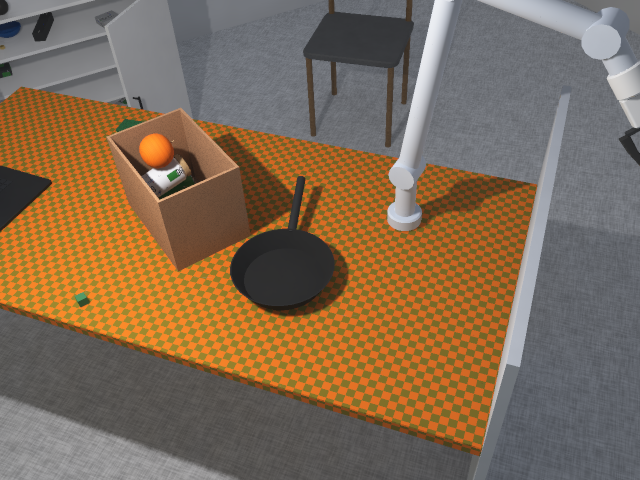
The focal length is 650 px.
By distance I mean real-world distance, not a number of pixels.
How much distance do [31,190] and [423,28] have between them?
2864 mm

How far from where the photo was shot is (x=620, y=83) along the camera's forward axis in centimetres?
114.1

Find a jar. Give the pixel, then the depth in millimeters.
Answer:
(167,176), 1603 millimeters

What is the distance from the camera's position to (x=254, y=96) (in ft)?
11.558

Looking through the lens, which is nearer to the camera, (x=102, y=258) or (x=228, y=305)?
(x=228, y=305)

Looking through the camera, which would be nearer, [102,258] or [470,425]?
[470,425]

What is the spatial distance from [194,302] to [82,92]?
76.03 inches

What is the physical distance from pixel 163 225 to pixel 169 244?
0.058 metres

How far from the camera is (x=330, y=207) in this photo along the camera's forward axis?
5.534 feet

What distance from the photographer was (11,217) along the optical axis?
66.81 inches

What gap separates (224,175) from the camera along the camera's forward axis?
4.787 feet

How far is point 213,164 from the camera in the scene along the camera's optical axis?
5.259 ft

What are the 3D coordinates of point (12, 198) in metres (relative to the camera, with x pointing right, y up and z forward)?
(-0.827, 0.112, 1.749)

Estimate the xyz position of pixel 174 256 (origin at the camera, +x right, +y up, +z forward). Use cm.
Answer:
(-33.9, -3.8, 151.5)

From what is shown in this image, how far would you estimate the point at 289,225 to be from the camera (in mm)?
1581

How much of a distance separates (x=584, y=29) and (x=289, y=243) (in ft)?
2.599

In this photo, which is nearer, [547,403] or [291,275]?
[291,275]

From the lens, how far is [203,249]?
1557 millimetres
